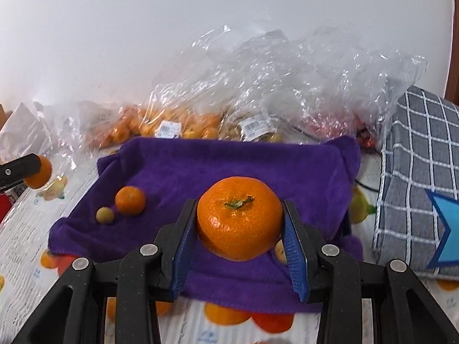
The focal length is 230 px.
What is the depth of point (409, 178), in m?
0.24
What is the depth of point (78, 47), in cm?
45.9
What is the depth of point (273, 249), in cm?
22.1
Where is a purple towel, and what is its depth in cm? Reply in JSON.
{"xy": [172, 171], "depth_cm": 35.0}
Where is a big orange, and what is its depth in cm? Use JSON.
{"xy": [240, 215], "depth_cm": 9.7}
